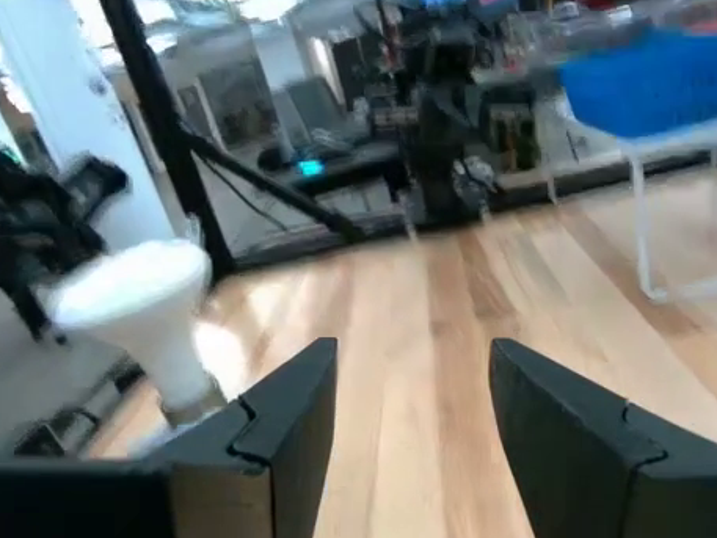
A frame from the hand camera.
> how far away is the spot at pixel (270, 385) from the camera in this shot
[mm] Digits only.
79
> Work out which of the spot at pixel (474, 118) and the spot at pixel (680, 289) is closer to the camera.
spot at pixel (680, 289)
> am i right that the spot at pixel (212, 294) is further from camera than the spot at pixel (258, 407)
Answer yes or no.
Yes.
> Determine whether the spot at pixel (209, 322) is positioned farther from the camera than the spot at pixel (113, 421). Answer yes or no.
Yes.
